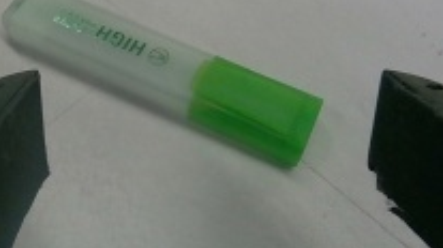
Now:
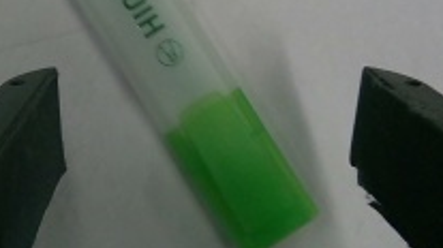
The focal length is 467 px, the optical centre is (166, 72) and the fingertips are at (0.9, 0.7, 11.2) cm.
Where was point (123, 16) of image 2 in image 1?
[114, 51]
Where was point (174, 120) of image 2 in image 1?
[187, 94]
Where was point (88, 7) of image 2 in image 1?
[86, 59]
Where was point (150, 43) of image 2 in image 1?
[142, 57]
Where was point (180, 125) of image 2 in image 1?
[195, 94]
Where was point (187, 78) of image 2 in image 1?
[181, 65]
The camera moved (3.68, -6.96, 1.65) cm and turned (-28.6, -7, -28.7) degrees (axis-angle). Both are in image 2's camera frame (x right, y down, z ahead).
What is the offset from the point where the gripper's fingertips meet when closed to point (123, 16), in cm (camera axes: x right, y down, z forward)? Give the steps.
In image 1: (114, 51)
Lens distortion: small
Corrected for the turn = (114, 51) rotated by (28.6, 7, 28.7) degrees = (250, -212)
Shift in y = -212 - 16 = -228 px
Pixels from centre = -212 - 72 = -284 px
Depth = (focal length * move down - pixels from centre * move ahead) / shift = (467 * (-6.96) - (-284) * 1.65) / (-228) = (-3250.32 - (-468.6)) / (-228) = -2781.72 / (-228) = 12.2 cm
Right of the camera = (x - centre x) * depth / focal length = (123 - 166) * 12.2 / 467 = -1.1 cm
Down from the camera = (y - centre y) * depth / focal length = (16 - 72) * 12.2 / 467 = -1.5 cm
From the fingertips = (right, down, depth) - fingertips = (-1.1, -1.5, 12.2) - (0.9, 0.7, 11.2) = (-2.0, -2.2, 1.0) cm
Between the fingers? no
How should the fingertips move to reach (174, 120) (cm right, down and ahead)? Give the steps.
In image 1: (187, 94)
Lens distortion: small
Corrected for the turn = (187, 94) rotated by (28.6, 7, 28.7) degrees = (297, -121)
Shift in y = -121 - 120 = -241 px
Pixels from centre = -121 - 72 = -193 px
Depth = (focal length * move down - pixels from centre * move ahead) / shift = (467 * (-6.96) - (-193) * 1.65) / (-241) = (-3250.32 - (-318.45)) / (-241) = -2931.87 / (-241) = 12.2 cm
Right of the camera = (x - centre x) * depth / focal length = (174 - 166) * 12.2 / 467 = 0.2 cm
Down from the camera = (y - centre y) * depth / focal length = (120 - 72) * 12.2 / 467 = 1.3 cm
From the fingertips = (right, down, depth) - fingertips = (0.2, 1.3, 12.2) - (0.9, 0.7, 11.2) = (-0.7, 0.6, 1.0) cm
Between the fingers? maybe
